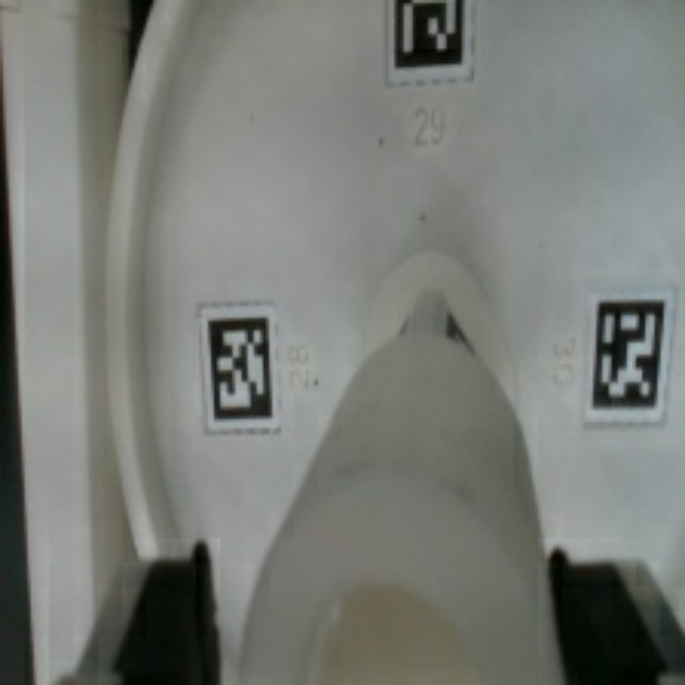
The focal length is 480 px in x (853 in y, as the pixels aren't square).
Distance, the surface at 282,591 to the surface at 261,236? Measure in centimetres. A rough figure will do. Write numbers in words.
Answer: Ten centimetres
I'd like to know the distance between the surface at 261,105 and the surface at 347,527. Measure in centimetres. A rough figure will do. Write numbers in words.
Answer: Ten centimetres
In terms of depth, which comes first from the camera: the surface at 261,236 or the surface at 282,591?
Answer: The surface at 282,591
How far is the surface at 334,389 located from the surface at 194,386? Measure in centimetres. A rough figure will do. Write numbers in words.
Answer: Five centimetres
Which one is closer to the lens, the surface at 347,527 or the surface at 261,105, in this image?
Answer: The surface at 347,527
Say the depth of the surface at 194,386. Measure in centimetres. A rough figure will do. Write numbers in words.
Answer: Sixteen centimetres
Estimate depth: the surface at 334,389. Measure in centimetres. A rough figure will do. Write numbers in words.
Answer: Sixteen centimetres
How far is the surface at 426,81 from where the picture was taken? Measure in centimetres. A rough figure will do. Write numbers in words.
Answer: Fourteen centimetres
